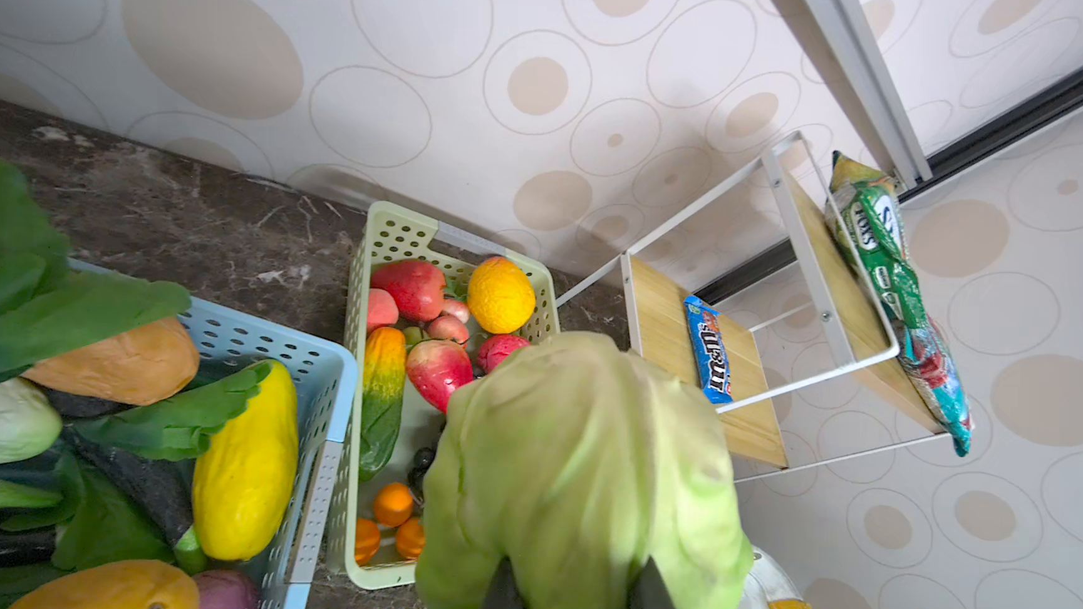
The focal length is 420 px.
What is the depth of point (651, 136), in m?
0.48
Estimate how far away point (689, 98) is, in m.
0.44
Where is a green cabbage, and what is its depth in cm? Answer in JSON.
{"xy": [582, 460], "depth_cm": 8.2}
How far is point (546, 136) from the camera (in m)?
0.45
